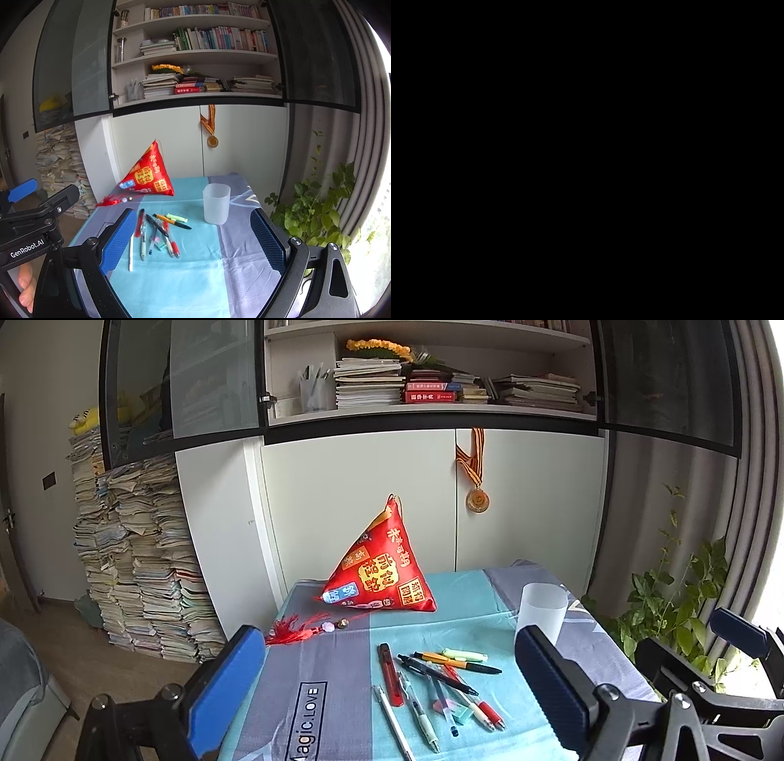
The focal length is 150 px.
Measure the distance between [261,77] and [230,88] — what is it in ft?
0.712

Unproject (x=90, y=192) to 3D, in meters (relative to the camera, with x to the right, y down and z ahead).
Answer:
(-0.824, 0.204, 0.976)

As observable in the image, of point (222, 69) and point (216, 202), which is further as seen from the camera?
point (222, 69)

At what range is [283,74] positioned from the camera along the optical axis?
638 mm

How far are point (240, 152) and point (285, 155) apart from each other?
318 millimetres

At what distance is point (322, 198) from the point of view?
1.485 ft

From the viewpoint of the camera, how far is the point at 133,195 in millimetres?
542

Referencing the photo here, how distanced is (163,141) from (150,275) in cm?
66.8

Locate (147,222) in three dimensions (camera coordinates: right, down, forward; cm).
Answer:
(-13.6, 16.4, 40.9)

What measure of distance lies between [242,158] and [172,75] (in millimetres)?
621

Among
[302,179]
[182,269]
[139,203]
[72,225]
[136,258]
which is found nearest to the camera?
[182,269]

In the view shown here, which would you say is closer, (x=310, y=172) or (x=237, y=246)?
(x=237, y=246)

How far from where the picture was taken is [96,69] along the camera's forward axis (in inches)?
22.66

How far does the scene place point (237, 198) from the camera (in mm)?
486

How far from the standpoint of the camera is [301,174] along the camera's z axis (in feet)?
2.428

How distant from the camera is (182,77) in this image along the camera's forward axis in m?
0.811

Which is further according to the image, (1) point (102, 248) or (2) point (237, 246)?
(2) point (237, 246)

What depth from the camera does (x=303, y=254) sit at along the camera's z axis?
0.172ft

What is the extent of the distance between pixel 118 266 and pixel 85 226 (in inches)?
8.38

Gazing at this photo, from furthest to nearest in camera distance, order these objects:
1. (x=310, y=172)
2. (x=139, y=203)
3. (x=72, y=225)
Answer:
1. (x=72, y=225)
2. (x=310, y=172)
3. (x=139, y=203)

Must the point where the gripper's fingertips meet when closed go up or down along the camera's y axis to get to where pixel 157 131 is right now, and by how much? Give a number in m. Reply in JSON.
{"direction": "up", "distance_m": 0.226}

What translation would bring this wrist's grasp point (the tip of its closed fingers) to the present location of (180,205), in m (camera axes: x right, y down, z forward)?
(-0.046, 0.088, 0.354)

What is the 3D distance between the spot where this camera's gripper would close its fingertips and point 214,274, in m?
0.221

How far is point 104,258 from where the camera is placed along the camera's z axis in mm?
59

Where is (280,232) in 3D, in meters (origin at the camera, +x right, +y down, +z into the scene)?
(0.053, 0.040, 0.075)

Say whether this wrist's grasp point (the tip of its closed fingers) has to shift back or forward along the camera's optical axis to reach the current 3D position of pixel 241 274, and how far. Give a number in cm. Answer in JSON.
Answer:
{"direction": "forward", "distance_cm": 11.2}

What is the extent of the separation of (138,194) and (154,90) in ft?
1.858
